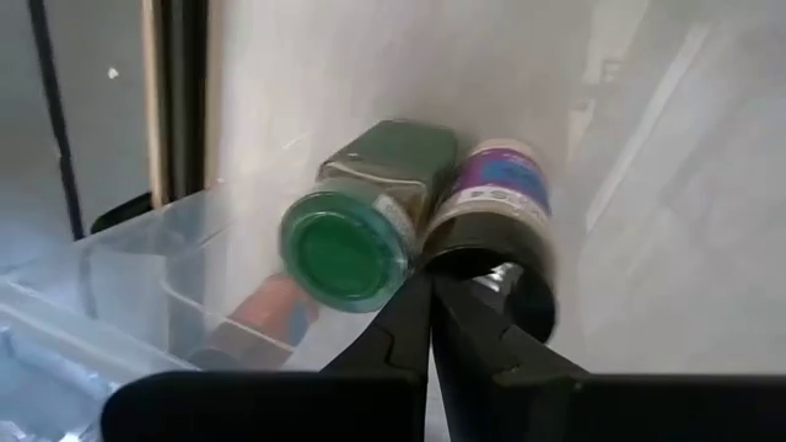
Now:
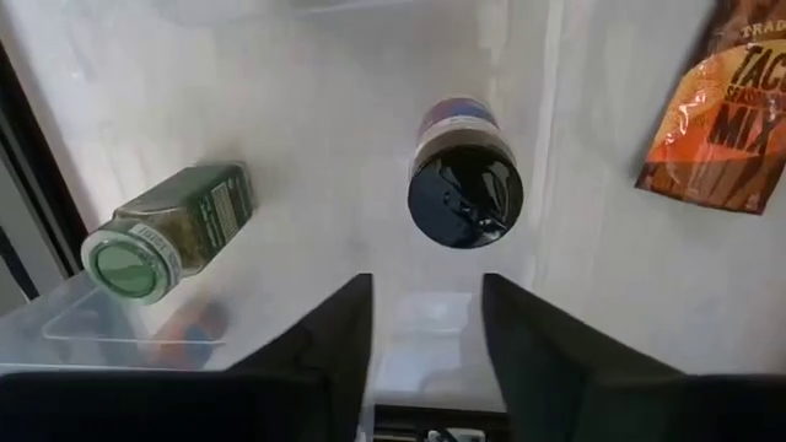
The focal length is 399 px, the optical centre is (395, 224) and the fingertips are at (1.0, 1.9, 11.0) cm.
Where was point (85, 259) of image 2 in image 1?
[286, 224]
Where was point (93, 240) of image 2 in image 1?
[312, 204]
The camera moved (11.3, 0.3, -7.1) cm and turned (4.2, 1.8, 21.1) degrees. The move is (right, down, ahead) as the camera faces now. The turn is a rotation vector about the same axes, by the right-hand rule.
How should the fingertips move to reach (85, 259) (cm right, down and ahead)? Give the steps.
Same point in image 1: (286, 224)
Lens distortion: small
With the camera's turn undone = (286, 224) rotated by (-4.2, -1.8, -21.1) degrees = (285, 295)
Parallax in x = 285 - 85 = 200 px
Pixels from centre = 285 - 395 = -110 px
Depth = (focal length * move right - pixels from centre * move ahead) / parallax = (399 * 11.3 - (-110) * (-7.1)) / 200 = (4508.7 - 781) / 200 = 3727.7 / 200 = 18.6 cm
Right of the camera ~ -14.7 cm
Down from the camera ~ 1.6 cm
From the fingertips = (right, down, depth) - fingertips = (-14.7, 1.6, 18.6) - (1.0, 1.9, 11.0) = (-15.7, -0.3, 7.6) cm
Would closing now pinch that exact spot? no
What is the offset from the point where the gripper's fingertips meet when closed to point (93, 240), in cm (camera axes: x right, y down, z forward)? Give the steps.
Same point in image 1: (312, 204)
Lens distortion: small
With the camera's turn undone = (312, 204) rotated by (-4.2, -1.8, -21.1) degrees = (303, 266)
Parallax in x = 303 - 93 = 210 px
Pixels from centre = 303 - 395 = -92 px
Depth = (focal length * move right - pixels from centre * move ahead) / parallax = (399 * 11.3 - (-92) * (-7.1)) / 210 = (4508.7 - 653.2) / 210 = 3855.5 / 210 = 18.4 cm
Right of the camera ~ -14.1 cm
Down from the camera ~ 0.7 cm
From the fingertips = (right, down, depth) - fingertips = (-14.1, 0.7, 18.4) - (1.0, 1.9, 11.0) = (-15.1, -1.2, 7.4) cm
Would closing now pinch that exact spot? no
